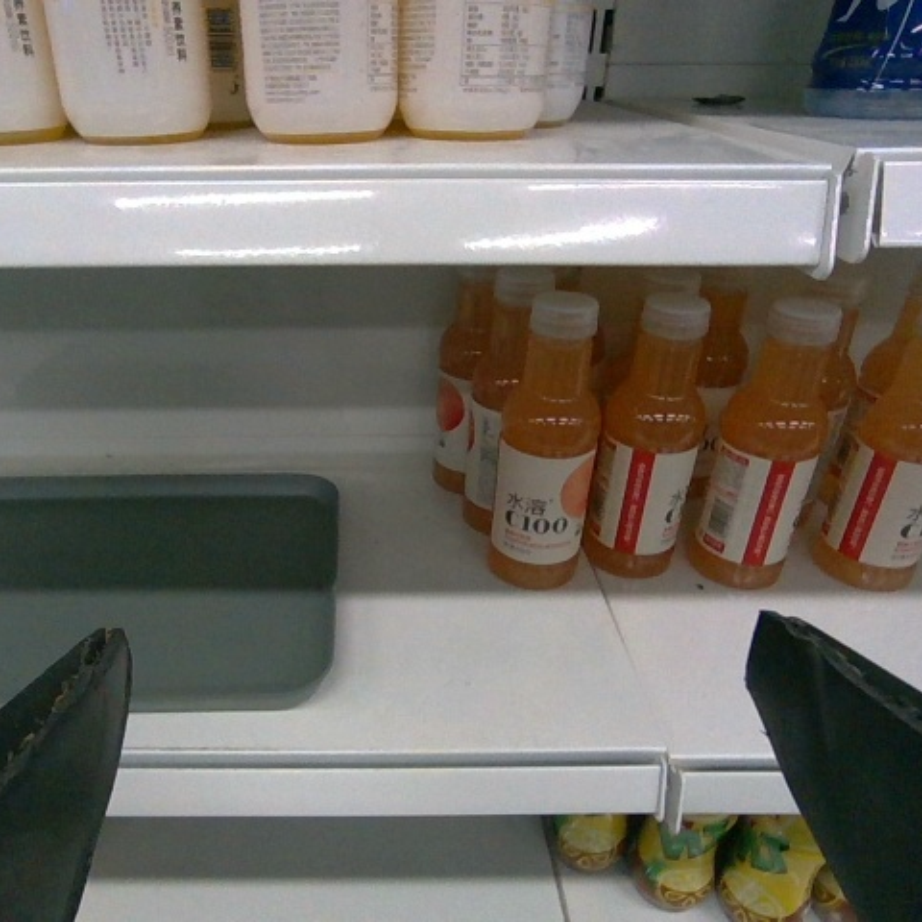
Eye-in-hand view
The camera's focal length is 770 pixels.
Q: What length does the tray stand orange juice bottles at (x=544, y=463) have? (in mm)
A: 201
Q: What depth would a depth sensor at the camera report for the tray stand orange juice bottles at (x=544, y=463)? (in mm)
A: 495
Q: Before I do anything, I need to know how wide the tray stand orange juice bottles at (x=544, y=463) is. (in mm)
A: 60
